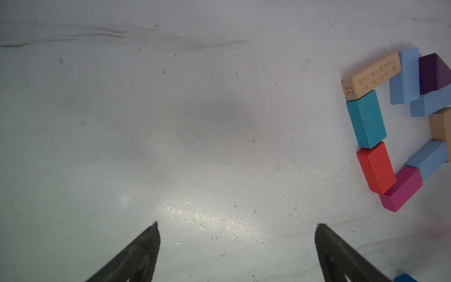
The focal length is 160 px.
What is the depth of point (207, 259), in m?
0.167
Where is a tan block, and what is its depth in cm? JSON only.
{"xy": [384, 68], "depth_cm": 18.3}
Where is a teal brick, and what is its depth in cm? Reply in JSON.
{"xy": [364, 109], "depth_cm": 18.1}
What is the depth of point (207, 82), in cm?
14.6
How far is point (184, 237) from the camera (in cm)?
15.8
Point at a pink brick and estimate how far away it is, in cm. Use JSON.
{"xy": [409, 182], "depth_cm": 21.5}
